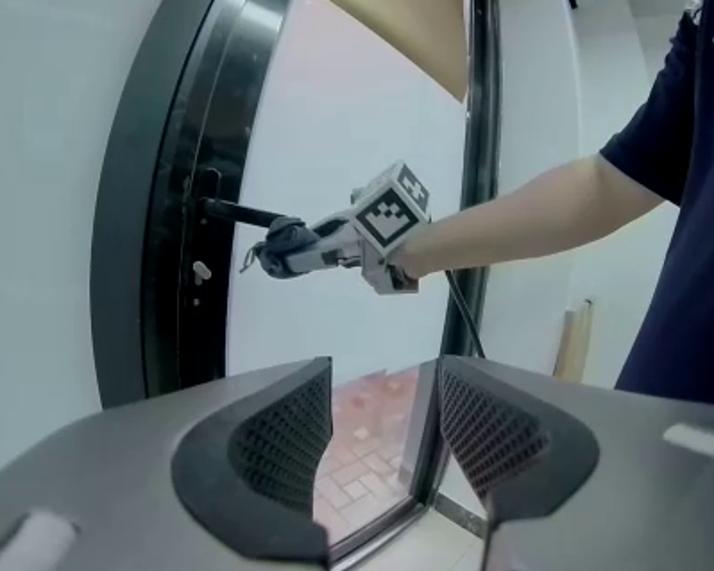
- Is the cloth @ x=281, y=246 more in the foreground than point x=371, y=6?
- Yes
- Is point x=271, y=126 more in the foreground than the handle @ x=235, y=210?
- No
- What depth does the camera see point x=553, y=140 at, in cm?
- About 68.1 centimetres from the camera.
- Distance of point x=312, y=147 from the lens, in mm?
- Roughly 456 millimetres from the viewpoint.
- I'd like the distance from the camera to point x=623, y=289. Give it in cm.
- It's about 89.1 centimetres away.
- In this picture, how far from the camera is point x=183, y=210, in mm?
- Close to 326 millimetres.
